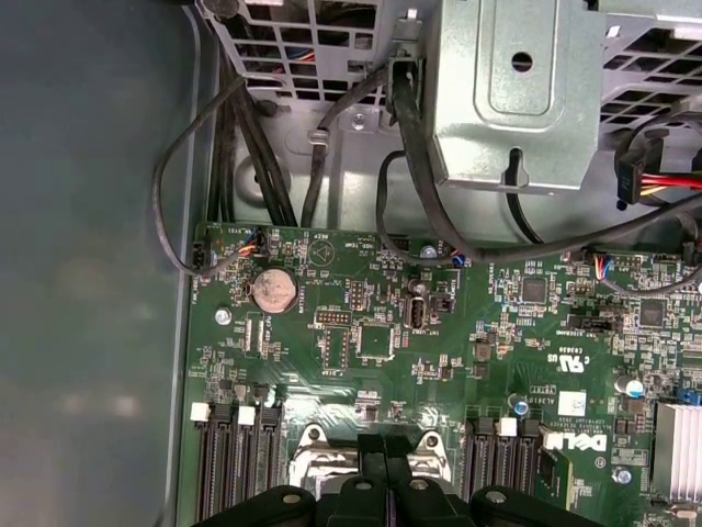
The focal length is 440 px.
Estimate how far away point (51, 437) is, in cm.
11.4
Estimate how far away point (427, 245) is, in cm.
20.6
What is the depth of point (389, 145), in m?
0.22
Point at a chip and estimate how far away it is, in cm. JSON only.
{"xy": [532, 286], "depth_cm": 20.6}
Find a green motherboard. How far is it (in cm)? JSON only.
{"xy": [325, 340], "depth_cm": 20.5}
